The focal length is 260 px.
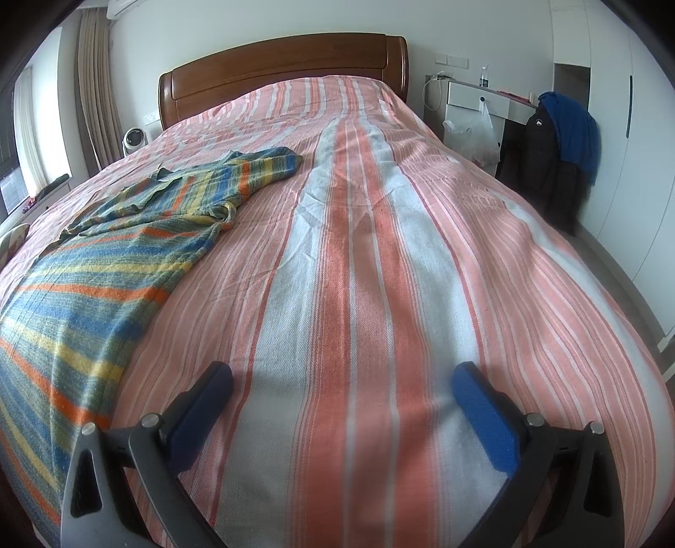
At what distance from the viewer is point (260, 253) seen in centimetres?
16.5

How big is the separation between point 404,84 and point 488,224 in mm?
1685

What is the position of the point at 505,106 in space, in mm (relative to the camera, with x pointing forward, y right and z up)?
(995, 948, 1061)

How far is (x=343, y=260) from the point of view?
0.508 feet

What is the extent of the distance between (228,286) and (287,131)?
583mm

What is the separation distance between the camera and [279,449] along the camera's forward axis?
78mm

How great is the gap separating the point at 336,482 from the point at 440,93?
171.3cm

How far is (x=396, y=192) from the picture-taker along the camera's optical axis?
22.9 centimetres

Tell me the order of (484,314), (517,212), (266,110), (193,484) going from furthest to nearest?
(266,110) > (517,212) > (484,314) > (193,484)

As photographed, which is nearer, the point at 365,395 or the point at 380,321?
the point at 365,395

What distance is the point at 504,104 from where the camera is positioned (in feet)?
3.253

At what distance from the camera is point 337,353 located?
109 mm

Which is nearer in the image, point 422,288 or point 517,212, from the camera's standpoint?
point 422,288

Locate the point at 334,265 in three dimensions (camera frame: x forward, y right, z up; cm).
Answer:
(15.1, -0.4, 1.3)

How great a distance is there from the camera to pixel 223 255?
16.5 cm

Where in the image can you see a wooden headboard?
(278,68)

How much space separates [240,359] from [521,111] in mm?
1808

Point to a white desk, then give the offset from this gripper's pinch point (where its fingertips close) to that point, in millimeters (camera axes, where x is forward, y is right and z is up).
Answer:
[486,94], offset (837, 802, 1119)

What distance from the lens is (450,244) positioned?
0.159 m
